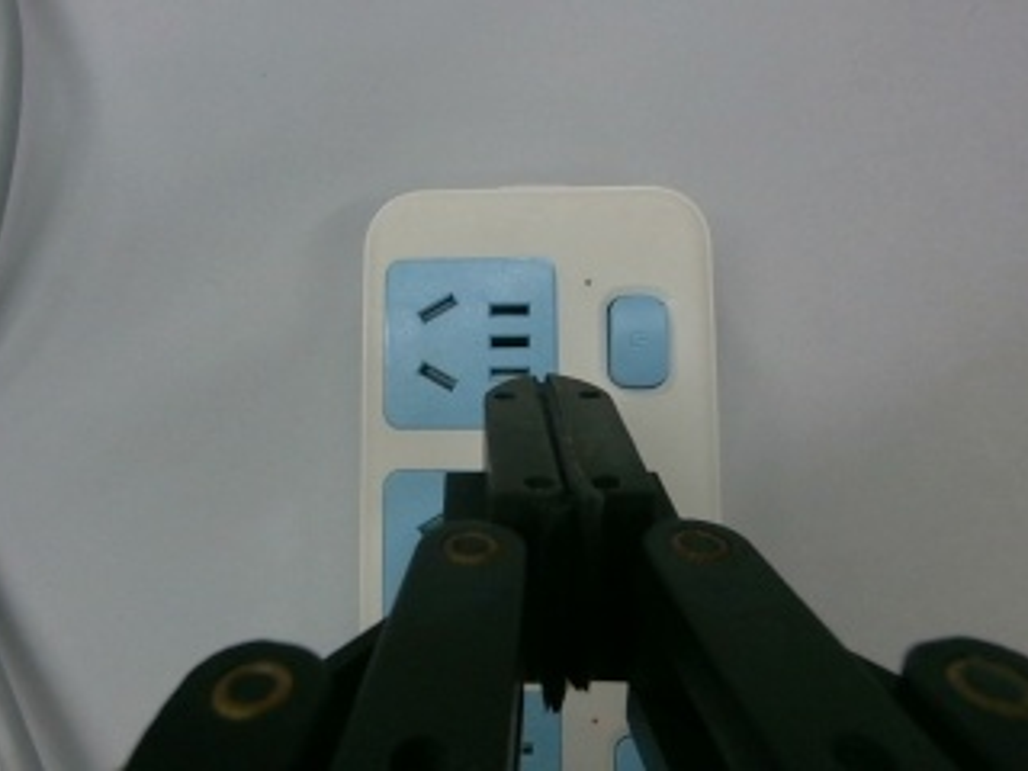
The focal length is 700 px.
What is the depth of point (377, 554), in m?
0.14
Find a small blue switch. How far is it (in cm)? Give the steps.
Location: (637, 338)
Edges: (639, 293), (639, 387)
Size in pixels = 387 - 293 = 94 px
True size ~ 1.8 cm
Depth = focal length * true size / size in pixels = 700 * 1.8 / 94 = 13.4 cm
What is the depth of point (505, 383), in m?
0.12
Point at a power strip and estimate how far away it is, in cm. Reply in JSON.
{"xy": [534, 345], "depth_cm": 13.9}
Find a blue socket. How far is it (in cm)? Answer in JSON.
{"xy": [470, 342], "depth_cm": 13.9}
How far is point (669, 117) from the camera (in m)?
0.17
